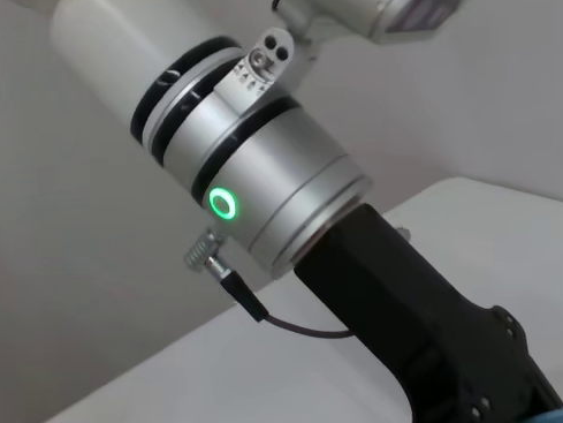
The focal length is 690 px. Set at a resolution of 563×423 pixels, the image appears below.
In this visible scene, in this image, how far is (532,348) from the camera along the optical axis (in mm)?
503

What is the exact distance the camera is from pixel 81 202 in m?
1.203

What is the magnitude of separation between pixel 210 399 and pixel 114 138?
2.050ft

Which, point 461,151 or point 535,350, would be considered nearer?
point 535,350

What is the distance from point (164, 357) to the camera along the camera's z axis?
0.744 m

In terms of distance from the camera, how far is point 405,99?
2.692ft

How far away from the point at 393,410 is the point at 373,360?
69 millimetres

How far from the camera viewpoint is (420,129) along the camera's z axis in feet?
2.718

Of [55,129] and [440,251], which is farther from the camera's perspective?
[55,129]

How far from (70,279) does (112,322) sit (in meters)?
0.111

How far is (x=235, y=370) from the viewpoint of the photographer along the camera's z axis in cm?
65.7

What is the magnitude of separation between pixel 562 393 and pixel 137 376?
43.9 cm

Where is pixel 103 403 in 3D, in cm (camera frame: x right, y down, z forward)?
(-17.8, 19.3, 71.4)

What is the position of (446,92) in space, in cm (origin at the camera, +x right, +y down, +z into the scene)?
(17.6, -12.7, 74.1)

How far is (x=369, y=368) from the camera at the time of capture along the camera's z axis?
1.859 feet

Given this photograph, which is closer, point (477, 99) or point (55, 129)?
point (477, 99)

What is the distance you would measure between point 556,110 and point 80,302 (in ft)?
3.133

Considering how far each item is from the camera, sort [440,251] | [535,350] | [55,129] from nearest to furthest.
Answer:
[535,350] → [440,251] → [55,129]

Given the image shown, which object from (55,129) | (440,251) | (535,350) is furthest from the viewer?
(55,129)

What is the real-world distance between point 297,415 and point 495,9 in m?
0.383

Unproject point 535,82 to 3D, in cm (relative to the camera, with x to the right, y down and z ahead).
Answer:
(22.4, -11.4, 60.7)

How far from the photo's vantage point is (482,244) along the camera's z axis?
663mm

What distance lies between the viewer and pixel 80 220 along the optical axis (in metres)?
1.220
